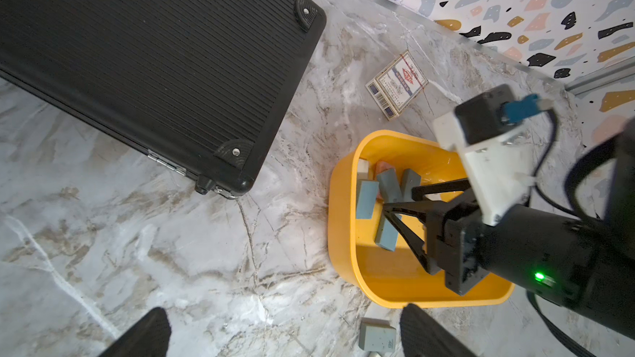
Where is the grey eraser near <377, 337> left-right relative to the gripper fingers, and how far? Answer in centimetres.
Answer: right 10.5 centimetres
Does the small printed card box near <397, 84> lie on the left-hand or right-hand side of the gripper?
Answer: right
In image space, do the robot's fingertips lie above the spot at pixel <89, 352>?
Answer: yes
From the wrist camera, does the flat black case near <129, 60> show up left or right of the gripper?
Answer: left
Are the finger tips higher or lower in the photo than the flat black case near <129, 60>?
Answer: lower
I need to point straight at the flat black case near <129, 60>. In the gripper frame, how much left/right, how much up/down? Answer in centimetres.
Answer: left 11.6 centimetres and up 8.0 centimetres
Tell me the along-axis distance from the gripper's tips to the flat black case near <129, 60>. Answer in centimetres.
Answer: 13.9 centimetres
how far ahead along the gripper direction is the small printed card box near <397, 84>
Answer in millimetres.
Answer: 293 millimetres
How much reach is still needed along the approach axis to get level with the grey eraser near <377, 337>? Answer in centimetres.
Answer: 10.8 centimetres
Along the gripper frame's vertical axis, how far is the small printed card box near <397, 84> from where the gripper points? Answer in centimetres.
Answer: up 4.6 centimetres
